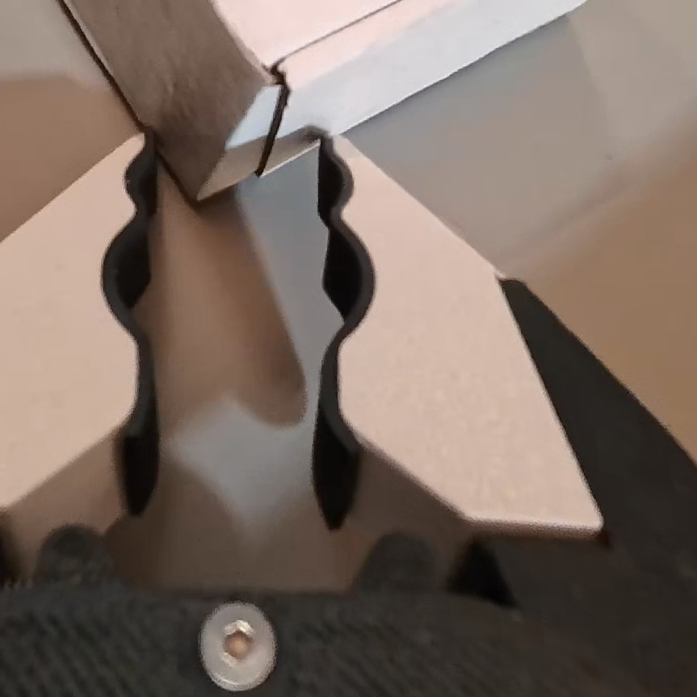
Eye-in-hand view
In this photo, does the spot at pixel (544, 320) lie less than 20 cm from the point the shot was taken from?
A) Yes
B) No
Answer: A
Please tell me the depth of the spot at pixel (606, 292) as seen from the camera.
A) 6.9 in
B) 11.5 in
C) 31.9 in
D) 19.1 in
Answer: A
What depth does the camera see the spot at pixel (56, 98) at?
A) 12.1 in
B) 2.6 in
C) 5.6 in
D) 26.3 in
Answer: C
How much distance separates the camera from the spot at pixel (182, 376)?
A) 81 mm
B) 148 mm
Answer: B
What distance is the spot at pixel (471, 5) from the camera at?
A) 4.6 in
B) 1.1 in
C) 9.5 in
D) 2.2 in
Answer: A
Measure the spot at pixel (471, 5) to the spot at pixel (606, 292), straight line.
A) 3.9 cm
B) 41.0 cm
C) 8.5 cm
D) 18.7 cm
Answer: C
